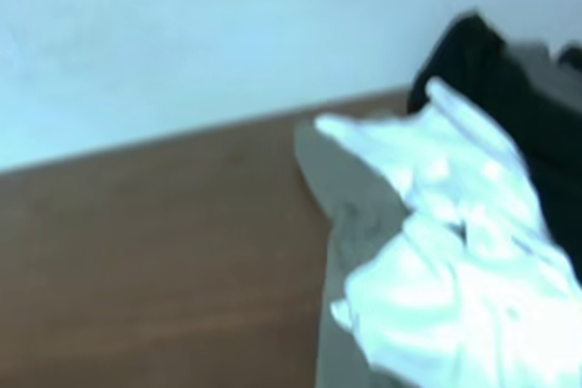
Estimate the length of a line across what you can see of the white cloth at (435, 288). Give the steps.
True span ≈ 15.3 cm
Edge pixels: (351, 330), (547, 233)
Span in pixels = √((547 − 351)² + (330 − 233)²) = 219 px
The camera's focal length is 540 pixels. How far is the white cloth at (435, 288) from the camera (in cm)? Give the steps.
Depth = focal length × true span ÷ span in pixels = 540 × 15.3 ÷ 219 = 37.7 cm
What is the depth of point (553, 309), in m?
0.329
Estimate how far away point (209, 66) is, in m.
0.635
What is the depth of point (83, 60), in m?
0.621
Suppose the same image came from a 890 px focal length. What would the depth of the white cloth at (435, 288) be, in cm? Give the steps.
Depth = focal length × true span ÷ span in pixels = 890 × 15.3 ÷ 219 = 62.2 cm
